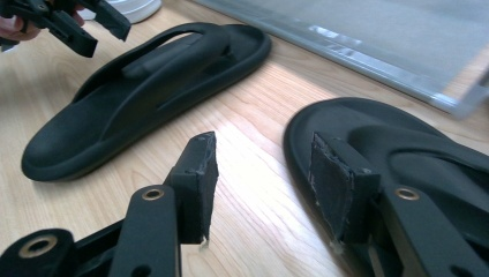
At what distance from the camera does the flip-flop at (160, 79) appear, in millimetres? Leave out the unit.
225
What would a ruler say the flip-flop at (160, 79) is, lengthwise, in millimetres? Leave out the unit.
278
